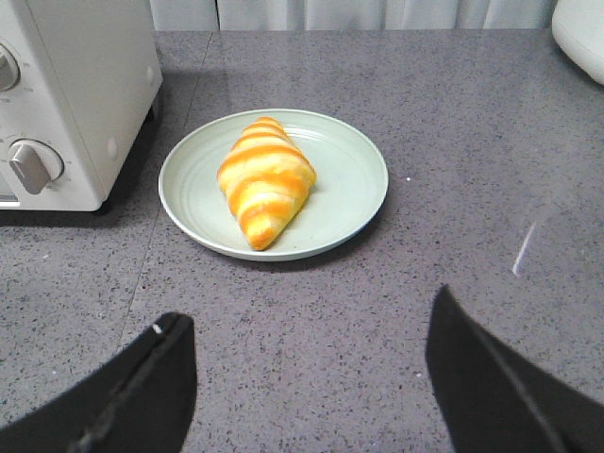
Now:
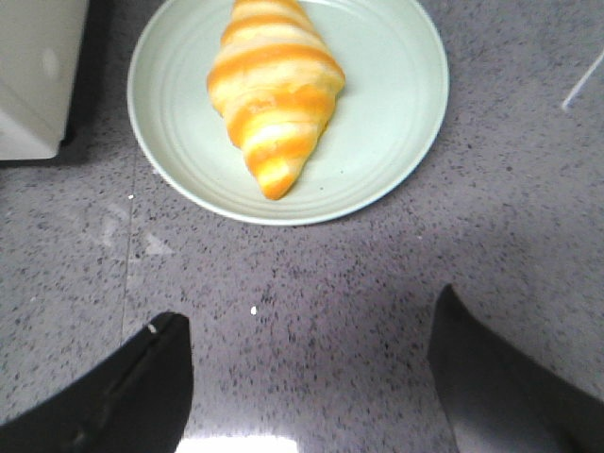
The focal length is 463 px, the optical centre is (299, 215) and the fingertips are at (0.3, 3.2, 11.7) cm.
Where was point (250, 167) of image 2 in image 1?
[242, 225]
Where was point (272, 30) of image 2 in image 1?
[266, 139]
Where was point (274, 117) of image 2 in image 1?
[263, 188]
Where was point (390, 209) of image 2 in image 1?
[347, 264]
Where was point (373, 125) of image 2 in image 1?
[336, 210]
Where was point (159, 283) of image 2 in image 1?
[158, 306]
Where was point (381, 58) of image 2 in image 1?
[343, 172]
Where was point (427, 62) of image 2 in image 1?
[374, 173]
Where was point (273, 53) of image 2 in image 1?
[266, 149]
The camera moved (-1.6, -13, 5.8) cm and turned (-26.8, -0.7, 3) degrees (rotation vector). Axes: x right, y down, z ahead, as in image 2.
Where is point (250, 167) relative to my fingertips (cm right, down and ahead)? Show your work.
Same point in image 1: (242, 225)
Lens distortion: small
With the camera's turn undone = (242, 225) rotated by (26.8, 0.7, -3) degrees = (237, -3)
Disparity in y = -3 - 167 = -170 px
Pixels from centre = -3 - 215 = -218 px
Depth = (focal length * move down - pixels from centre * move ahead) / disparity = (463 * (-13) - (-218) * 5.8) / (-170) = (-6019 - (-1264.4)) / (-170) = -4754.6 / (-170) = 28.0 cm
Right of the camera = (x - centre x) * depth / focal length = (250 - 299) * 28.0 / 463 = -3.0 cm
Down from the camera = (y - centre y) * depth / focal length = (167 - 215) * 28.0 / 463 = -2.9 cm
From the fingertips = (right, down, depth) - fingertips = (-3.0, -2.9, 28.0) - (0.3, 3.2, 11.7) = (-3.3, -6.1, 16.3) cm
Between the fingers? no
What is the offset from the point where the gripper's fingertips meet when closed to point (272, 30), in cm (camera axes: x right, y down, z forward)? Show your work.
Same point in image 1: (266, 139)
Lens distortion: small
With the camera's turn undone = (266, 139) rotated by (26.8, 0.7, -3) degrees = (254, -120)
Disparity in y = -120 - 30 = -150 px
Pixels from centre = -120 - 215 = -335 px
Depth = (focal length * move down - pixels from centre * move ahead) / disparity = (463 * (-13) - (-335) * 5.8) / (-150) = (-6019 - (-1943)) / (-150) = -4076 / (-150) = 27.2 cm
Right of the camera = (x - centre x) * depth / focal length = (272 - 299) * 27.2 / 463 = -1.6 cm
Down from the camera = (y - centre y) * depth / focal length = (30 - 215) * 27.2 / 463 = -10.9 cm
From the fingertips = (right, down, depth) - fingertips = (-1.6, -10.9, 27.2) - (0.3, 3.2, 11.7) = (-1.9, -14.1, 15.5) cm
Between the fingers? no
